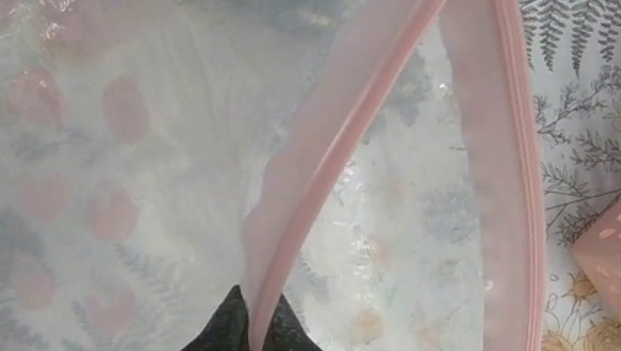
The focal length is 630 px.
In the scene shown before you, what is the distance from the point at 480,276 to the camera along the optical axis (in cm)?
36.5

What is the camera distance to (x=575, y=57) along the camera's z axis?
0.384 m

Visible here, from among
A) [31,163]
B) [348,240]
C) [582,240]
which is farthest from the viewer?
[582,240]

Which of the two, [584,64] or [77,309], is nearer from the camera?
[77,309]

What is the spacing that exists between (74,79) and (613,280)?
30.8 cm

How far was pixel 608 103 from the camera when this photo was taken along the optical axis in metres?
0.389

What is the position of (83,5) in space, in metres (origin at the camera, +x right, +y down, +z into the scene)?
(-0.115, -0.086, 0.313)

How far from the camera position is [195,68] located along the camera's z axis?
0.324m

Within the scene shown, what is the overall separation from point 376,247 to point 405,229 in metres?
0.020

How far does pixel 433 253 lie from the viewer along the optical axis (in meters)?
0.358

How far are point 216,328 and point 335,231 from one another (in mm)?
236

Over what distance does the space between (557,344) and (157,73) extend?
11.01 inches

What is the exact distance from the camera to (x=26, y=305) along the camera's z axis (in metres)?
0.302

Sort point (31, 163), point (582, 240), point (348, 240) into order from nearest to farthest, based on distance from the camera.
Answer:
point (31, 163)
point (348, 240)
point (582, 240)

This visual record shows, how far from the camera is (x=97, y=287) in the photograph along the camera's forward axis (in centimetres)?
31.1

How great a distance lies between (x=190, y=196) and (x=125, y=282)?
0.184 ft

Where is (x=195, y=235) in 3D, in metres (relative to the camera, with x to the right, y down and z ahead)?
(-0.061, 0.032, 0.325)

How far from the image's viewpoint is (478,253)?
365mm

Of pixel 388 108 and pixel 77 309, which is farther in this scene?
pixel 388 108

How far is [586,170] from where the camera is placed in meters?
0.384

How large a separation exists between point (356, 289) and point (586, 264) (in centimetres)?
13.6

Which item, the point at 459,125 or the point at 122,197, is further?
the point at 459,125

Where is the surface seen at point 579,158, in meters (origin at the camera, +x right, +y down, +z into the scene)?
(0.159, -0.009, 0.383)
